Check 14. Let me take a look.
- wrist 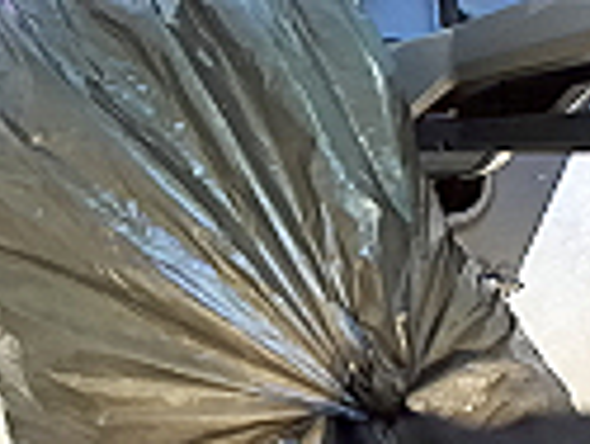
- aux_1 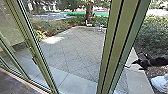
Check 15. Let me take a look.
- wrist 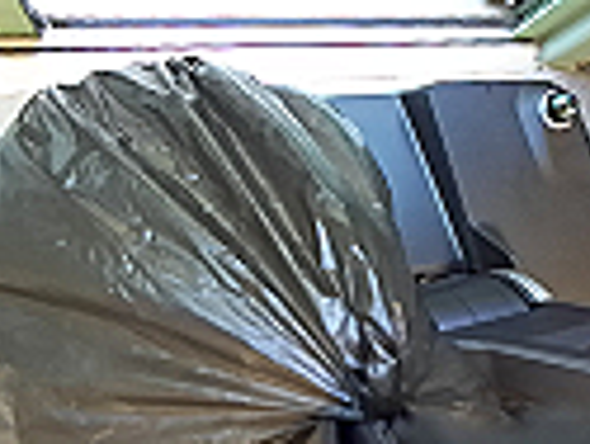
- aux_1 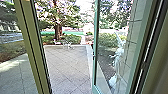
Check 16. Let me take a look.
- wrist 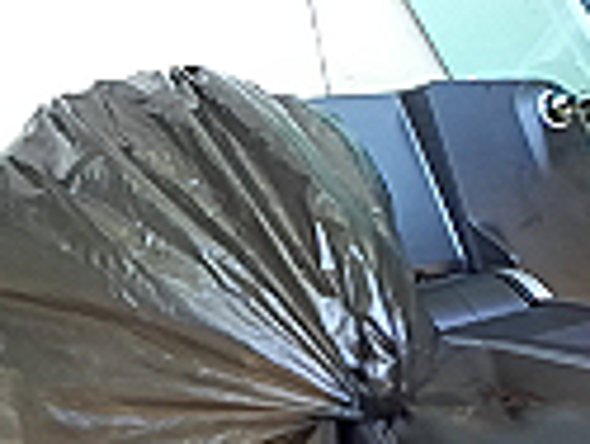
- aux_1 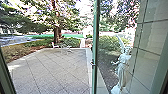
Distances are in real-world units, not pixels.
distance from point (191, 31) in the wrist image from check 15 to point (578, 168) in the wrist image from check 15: 670 millimeters
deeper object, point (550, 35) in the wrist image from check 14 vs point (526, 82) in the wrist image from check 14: Point (526, 82) in the wrist image from check 14
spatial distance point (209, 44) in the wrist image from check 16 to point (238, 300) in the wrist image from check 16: 787 millimeters
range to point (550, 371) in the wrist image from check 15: 239 millimeters
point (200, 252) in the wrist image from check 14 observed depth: 124 millimeters
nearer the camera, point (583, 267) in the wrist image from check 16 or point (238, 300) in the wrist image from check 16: Point (238, 300) in the wrist image from check 16
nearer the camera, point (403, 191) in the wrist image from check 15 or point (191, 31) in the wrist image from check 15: Point (403, 191) in the wrist image from check 15
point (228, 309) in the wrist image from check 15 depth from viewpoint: 129 millimeters
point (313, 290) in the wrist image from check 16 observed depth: 142 millimeters
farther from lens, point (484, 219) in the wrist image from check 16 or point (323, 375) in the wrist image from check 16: Point (484, 219) in the wrist image from check 16
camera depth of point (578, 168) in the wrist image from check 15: 585 millimeters
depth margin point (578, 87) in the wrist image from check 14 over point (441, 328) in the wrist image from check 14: 105 millimeters
